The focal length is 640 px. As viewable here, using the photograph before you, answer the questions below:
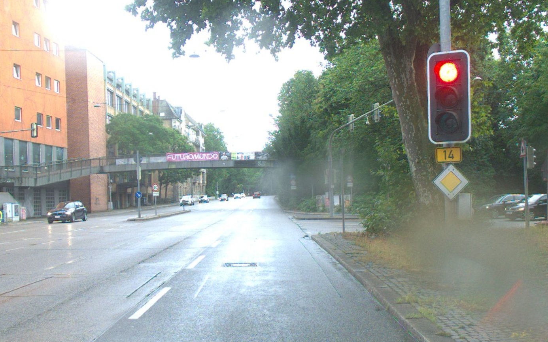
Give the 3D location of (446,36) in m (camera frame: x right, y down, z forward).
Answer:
(2.75, -2.05, 10.25)

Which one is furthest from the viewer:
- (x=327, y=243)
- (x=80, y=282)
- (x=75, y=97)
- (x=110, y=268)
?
(x=75, y=97)

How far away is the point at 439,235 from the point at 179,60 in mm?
9893

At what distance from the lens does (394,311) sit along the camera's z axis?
8364 mm

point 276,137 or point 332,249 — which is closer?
point 332,249

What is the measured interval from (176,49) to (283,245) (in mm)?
6503

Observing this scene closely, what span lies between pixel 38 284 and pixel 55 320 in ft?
12.8

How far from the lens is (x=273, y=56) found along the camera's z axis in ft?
91.7

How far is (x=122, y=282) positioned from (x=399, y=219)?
1394cm

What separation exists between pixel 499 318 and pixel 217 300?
405 cm

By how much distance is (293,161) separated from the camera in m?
63.6

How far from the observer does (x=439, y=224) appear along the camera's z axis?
21.8 m

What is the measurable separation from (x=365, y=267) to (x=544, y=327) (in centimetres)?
573

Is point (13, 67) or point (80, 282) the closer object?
point (80, 282)

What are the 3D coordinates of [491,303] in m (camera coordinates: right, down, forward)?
(2.81, 1.63, 8.24)

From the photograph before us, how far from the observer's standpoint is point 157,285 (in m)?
11.2

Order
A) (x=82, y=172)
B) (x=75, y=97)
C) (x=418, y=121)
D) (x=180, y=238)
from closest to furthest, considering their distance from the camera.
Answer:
(x=418, y=121) → (x=180, y=238) → (x=82, y=172) → (x=75, y=97)

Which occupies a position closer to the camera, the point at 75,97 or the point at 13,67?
the point at 13,67

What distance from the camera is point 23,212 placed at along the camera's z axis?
5541 centimetres

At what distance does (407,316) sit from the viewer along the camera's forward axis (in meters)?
7.70

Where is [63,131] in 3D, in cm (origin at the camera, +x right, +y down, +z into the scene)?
(-2349, -417, 7103)

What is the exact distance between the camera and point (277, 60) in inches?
1110

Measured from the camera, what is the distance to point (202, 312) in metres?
8.56
